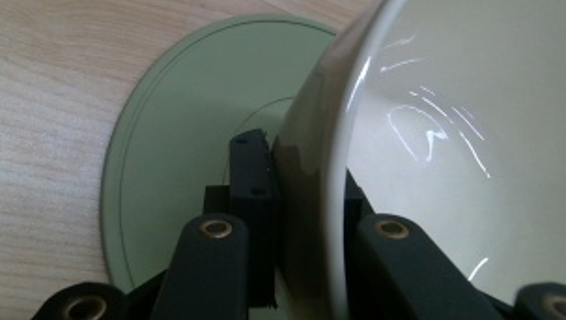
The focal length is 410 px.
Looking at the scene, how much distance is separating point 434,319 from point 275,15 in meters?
0.144

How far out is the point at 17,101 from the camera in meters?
0.118

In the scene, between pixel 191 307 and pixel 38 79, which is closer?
pixel 191 307

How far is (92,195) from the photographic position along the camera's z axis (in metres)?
0.123

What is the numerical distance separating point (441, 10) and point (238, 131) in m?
0.078

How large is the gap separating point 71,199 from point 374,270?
9.7 centimetres

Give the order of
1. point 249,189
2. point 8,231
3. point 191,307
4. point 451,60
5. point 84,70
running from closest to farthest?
point 191,307, point 249,189, point 8,231, point 84,70, point 451,60

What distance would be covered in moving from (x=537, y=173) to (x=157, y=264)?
15.1 centimetres

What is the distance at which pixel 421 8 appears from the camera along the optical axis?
4.93 inches

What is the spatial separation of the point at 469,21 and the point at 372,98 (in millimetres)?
40

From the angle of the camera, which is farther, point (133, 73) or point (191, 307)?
point (133, 73)

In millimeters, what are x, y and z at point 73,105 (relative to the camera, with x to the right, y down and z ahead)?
(-69, -18, 126)

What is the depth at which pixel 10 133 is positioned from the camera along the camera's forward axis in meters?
0.116

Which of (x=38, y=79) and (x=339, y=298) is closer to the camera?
(x=339, y=298)

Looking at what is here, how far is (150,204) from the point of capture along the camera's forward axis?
127 mm

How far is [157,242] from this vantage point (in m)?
0.126

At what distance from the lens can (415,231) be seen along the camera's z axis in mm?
74

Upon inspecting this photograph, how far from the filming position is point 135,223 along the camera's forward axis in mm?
124

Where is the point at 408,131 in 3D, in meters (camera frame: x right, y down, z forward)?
(0.049, -0.011, 0.165)

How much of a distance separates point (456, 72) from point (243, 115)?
0.274ft

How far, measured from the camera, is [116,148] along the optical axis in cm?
12.7

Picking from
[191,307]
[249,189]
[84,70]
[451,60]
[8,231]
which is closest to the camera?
[191,307]

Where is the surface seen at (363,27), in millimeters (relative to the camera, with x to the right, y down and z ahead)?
(16, -27, 82)
